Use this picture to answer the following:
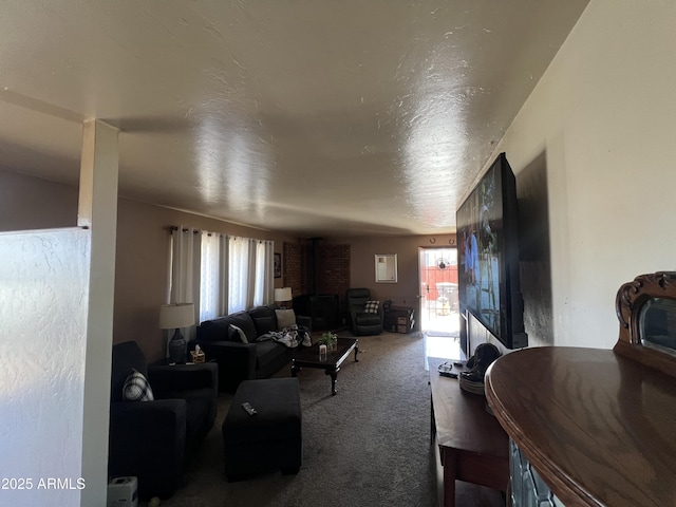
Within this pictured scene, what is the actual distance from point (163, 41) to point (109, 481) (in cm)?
239

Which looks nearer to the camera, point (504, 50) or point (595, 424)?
point (595, 424)

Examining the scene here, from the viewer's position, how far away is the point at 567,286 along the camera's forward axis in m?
0.97

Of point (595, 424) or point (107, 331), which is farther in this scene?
point (107, 331)

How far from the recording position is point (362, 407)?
3084mm

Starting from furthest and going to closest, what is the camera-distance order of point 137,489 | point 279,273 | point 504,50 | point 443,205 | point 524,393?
point 279,273, point 443,205, point 137,489, point 504,50, point 524,393

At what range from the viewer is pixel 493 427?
1.35m

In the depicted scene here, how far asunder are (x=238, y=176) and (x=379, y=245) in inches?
207

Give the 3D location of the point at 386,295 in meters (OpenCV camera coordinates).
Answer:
(1.19, 1.03, 7.11)

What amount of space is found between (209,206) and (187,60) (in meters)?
2.79

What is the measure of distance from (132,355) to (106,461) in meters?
1.22

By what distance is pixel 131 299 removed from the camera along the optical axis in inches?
124

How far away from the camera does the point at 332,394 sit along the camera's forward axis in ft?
11.1

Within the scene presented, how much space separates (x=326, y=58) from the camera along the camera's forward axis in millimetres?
1015

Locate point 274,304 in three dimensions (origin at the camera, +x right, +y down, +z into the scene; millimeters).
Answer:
(-1282, 1028, 5781)

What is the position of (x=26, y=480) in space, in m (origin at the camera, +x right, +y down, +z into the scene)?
(-1.56, 1.13, 1.44)

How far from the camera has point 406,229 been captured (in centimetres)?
598

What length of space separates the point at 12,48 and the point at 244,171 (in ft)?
4.23

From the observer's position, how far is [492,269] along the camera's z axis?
1.25m

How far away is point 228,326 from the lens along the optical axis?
393cm

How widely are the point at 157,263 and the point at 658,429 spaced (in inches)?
161

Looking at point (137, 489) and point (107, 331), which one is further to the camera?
point (137, 489)

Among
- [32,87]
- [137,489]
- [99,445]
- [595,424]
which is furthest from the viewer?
[137,489]
